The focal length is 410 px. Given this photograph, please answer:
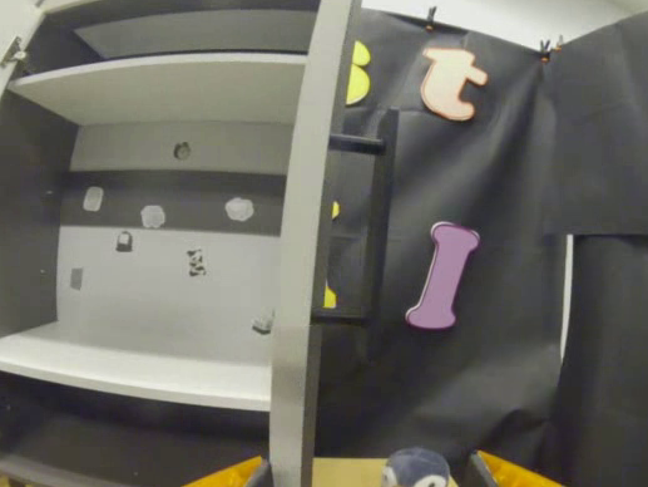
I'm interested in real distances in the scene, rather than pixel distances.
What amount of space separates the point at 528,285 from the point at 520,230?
16.7 centimetres

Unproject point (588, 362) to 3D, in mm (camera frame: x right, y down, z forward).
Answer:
(628, 299, 755)

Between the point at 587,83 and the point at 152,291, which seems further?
the point at 587,83

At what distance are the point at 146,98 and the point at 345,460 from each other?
95.2cm

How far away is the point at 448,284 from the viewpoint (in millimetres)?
942

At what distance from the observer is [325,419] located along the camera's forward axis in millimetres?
929

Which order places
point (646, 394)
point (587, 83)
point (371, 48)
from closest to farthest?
point (646, 394) < point (587, 83) < point (371, 48)

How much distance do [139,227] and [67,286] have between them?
19.7 centimetres

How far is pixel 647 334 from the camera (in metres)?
0.592

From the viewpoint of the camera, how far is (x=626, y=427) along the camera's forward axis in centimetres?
58.3

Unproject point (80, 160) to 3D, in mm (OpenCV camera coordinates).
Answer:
(-460, -197, 640)

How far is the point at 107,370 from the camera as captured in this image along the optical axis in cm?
43.8

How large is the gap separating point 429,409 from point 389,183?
0.927m

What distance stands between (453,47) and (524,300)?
0.859 meters

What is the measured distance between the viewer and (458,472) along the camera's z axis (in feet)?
2.938

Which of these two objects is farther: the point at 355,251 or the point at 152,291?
the point at 355,251

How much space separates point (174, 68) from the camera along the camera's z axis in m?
0.458

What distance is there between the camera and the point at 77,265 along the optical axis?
635 millimetres

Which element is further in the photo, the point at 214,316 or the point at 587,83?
the point at 587,83

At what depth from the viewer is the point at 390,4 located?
1.042m

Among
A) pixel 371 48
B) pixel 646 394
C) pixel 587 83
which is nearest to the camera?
pixel 646 394

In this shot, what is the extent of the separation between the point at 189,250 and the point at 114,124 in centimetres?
32.5

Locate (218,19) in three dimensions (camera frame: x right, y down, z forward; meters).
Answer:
(-0.191, -0.451, 0.575)
